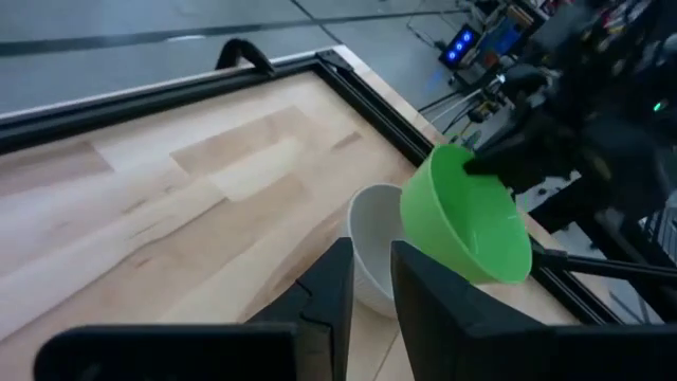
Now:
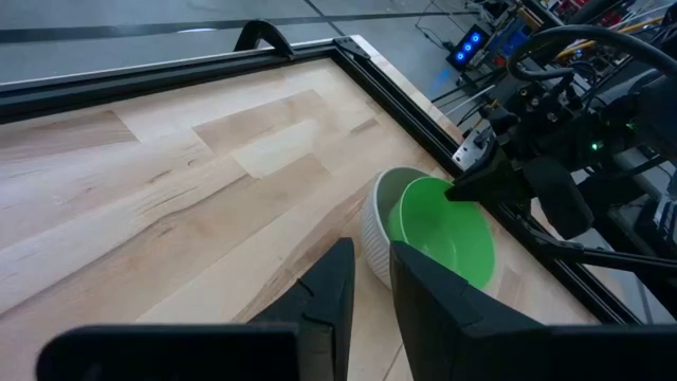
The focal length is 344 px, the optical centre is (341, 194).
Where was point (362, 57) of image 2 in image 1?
[345, 69]
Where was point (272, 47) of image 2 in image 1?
[252, 65]
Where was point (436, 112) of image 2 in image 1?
[421, 121]
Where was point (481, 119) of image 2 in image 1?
[470, 123]
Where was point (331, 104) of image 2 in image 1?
[313, 119]
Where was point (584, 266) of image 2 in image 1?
[572, 273]
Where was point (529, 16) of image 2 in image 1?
[519, 14]
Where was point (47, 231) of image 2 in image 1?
[19, 270]
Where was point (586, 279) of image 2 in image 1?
[573, 287]
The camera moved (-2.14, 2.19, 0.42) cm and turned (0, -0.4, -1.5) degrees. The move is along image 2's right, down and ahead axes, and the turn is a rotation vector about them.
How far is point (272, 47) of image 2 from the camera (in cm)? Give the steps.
Same point in image 1: (252, 65)
Lens distortion: small
With the camera's turn undone = (252, 65) rotated by (0, 0.4, 1.5) degrees = (258, 63)
Disparity in y = 63 - 47 = 16 px
Pixels from centre = 63 - 194 = -131 px
Depth = (focal length * move down - pixels from centre * move ahead) / disparity = (344 * 2.19 - (-131) * 0.42) / 16 = (753.36 - (-55.02)) / 16 = 808.38 / 16 = 50.5 cm
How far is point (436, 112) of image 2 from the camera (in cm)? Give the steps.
Same point in image 1: (421, 121)
Lens distortion: small
With the camera's turn undone = (421, 121) rotated by (0, 0.4, 1.5) degrees = (425, 123)
Disparity in x = 425 - 436 = -11 px
Pixels from centre = 425 - 341 = 84 px
Depth = (focal length * move right - pixels from centre * move ahead) / disparity = (344 * (-2.14) - 84 * 0.42) / (-11) = (-736.16 - 35.28) / (-11) = -771.44 / (-11) = 70.1 cm
